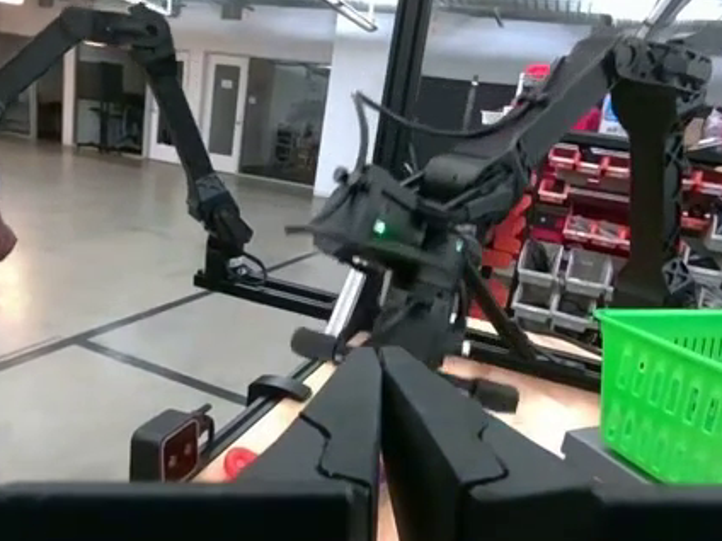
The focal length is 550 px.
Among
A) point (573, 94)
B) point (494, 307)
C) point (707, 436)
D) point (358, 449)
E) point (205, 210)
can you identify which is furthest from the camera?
point (205, 210)

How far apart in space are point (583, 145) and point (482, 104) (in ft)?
6.83

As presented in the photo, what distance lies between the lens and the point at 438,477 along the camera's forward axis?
6.5cm

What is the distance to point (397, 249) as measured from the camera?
1.408 feet

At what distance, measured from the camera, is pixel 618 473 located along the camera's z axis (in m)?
0.24

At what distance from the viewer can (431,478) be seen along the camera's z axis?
0.222ft

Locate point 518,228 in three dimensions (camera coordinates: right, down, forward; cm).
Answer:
(68.3, -18.2, 244.9)

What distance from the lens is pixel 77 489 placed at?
0.107 ft

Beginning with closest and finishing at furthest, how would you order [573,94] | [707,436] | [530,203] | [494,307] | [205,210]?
[707,436] < [573,94] < [494,307] < [205,210] < [530,203]

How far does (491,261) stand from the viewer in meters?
2.60

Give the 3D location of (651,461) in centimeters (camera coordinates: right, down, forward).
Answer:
(11.8, 7.9, 23.1)

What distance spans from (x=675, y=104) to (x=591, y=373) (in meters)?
0.34

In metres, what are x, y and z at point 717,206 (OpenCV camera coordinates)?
(1.243, -0.223, 1.995)

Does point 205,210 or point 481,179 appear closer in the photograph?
point 481,179

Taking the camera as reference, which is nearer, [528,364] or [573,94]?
[573,94]

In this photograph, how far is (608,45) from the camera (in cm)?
50.7

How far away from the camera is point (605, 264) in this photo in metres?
2.13

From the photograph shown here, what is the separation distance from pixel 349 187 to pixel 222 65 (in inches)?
201.65

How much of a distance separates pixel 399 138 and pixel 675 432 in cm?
55.4

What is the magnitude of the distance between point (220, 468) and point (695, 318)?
0.35 m

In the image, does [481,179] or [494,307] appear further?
[494,307]

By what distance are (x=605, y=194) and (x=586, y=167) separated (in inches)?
4.95

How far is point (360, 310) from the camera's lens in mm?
769
